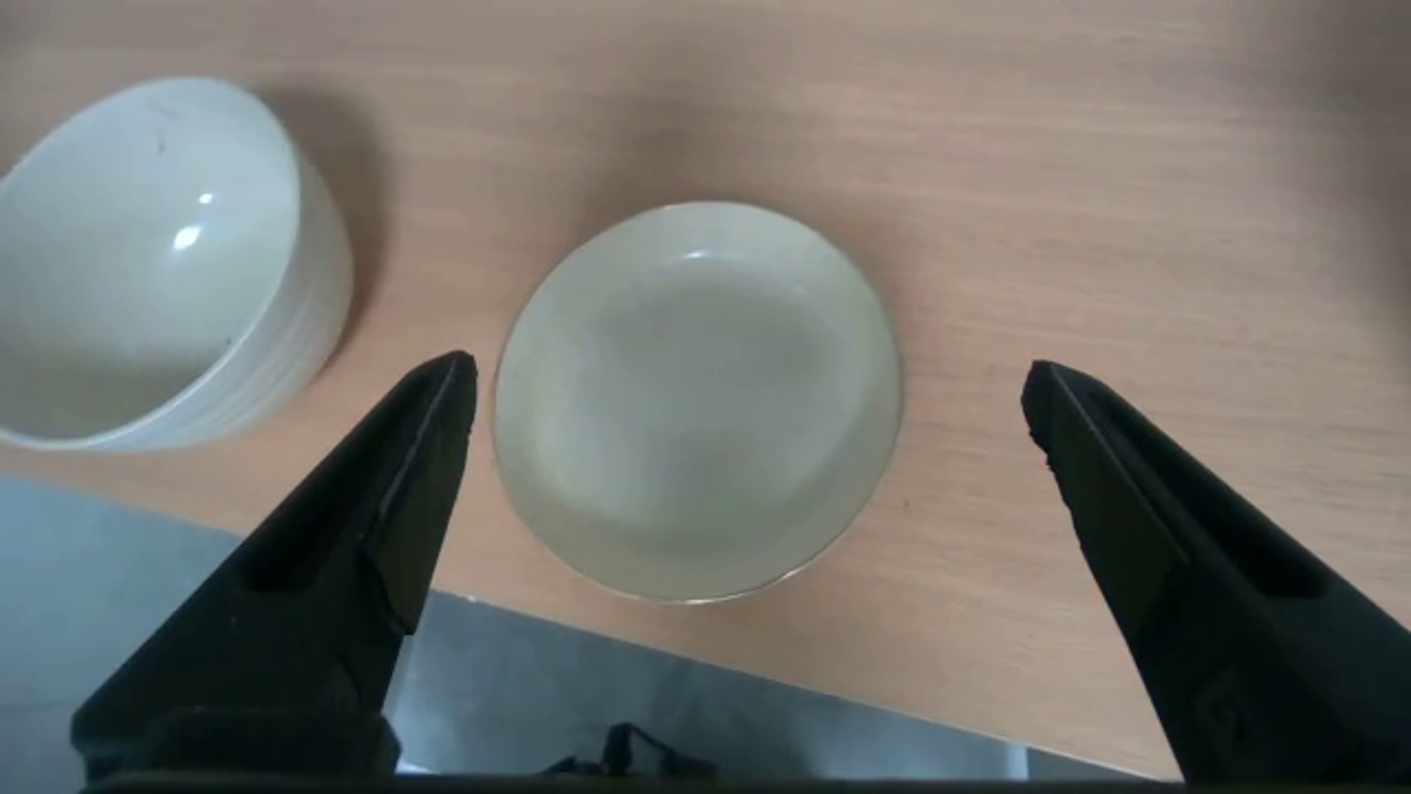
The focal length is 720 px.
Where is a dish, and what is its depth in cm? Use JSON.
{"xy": [697, 398], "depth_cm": 28.3}
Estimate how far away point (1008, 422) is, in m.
0.259
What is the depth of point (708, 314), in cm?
29.0
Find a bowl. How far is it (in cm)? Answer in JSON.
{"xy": [153, 254], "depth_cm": 32.2}
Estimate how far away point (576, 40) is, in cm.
35.5
